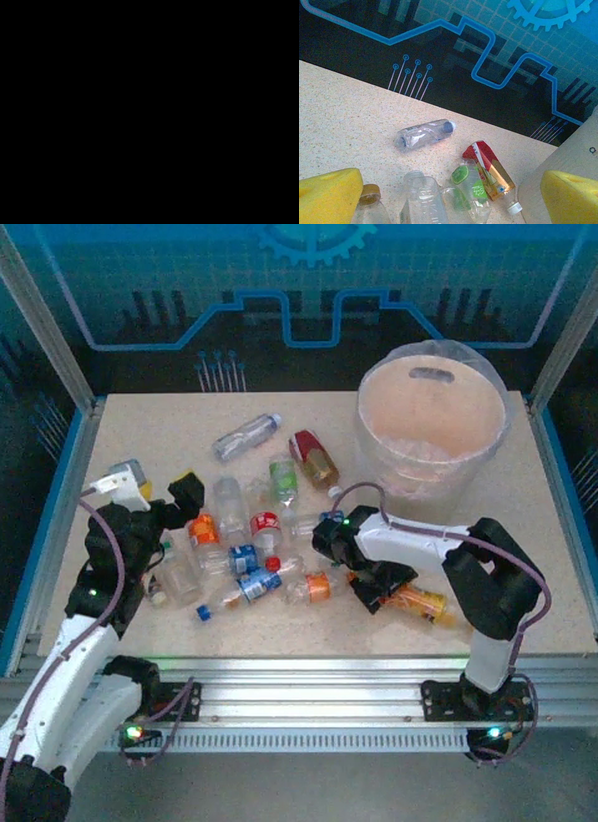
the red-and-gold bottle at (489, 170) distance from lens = 43.0 cm
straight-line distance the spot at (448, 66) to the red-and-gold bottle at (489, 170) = 32.3 cm
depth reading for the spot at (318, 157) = 33.3 cm
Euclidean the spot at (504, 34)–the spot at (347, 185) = 54.4 cm
